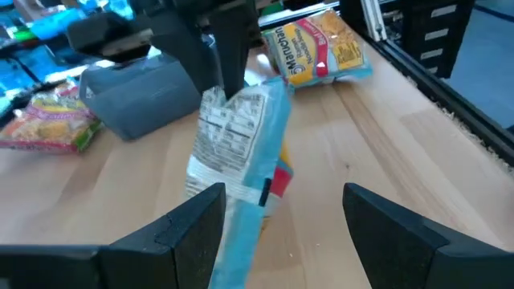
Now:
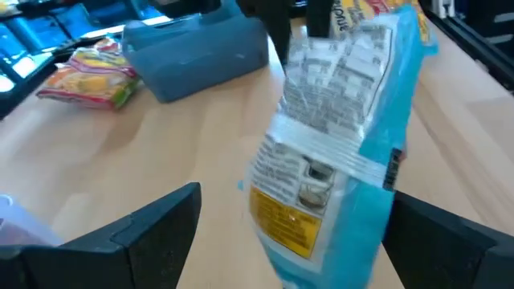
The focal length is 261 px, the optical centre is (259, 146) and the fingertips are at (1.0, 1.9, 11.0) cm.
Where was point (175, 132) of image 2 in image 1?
[138, 170]
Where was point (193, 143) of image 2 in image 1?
[156, 178]
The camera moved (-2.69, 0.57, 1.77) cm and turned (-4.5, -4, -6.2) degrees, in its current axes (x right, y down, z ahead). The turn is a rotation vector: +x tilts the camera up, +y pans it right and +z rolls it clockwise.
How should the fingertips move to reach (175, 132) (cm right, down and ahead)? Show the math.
In image 1: (138, 170)
Lens distortion: small
With the camera's turn undone = (138, 170) rotated by (4.5, 4, 6.2) degrees = (159, 137)
Shift in x = 159 - 175 = -16 px
Pixels from centre = 159 - 259 = -100 px
Depth = (focal length · move right - pixels from centre · move ahead) / shift = (261 · (-2.69) - (-100) · 1.77) / (-16) = (-702.09 - (-177)) / (-16) = -525.09 / (-16) = 32.8 cm
Right of the camera = (x - centre x) · depth / focal length = (175 - 259) · 32.8 / 261 = -10.6 cm
Down from the camera = (y - centre y) · depth / focal length = (132 - 146) · 32.8 / 261 = -1.8 cm
From the fingertips = (right, down, depth) - fingertips = (-10.6, -1.8, 32.8) - (1.0, 1.9, 11.0) = (-11.6, -3.7, 21.8) cm
Between the fingers? no
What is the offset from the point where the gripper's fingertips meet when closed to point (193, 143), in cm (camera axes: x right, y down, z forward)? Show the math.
In image 1: (156, 178)
Lens distortion: small
With the camera's turn undone = (156, 178) rotated by (4.5, 4, 6.2) degrees = (175, 147)
Shift in x = 175 - 193 = -18 px
Pixels from centre = 175 - 259 = -84 px
Depth = (focal length · move right - pixels from centre · move ahead) / shift = (261 · (-2.69) - (-84) · 1.77) / (-18) = (-702.09 - (-148.68)) / (-18) = -553.41 / (-18) = 30.7 cm
Right of the camera = (x - centre x) · depth / focal length = (193 - 259) · 30.7 / 261 = -7.8 cm
Down from the camera = (y - centre y) · depth / focal length = (143 - 146) · 30.7 / 261 = -0.4 cm
From the fingertips = (right, down, depth) - fingertips = (-7.8, -0.4, 30.7) - (1.0, 1.9, 11.0) = (-8.8, -2.3, 19.7) cm
Between the fingers? no
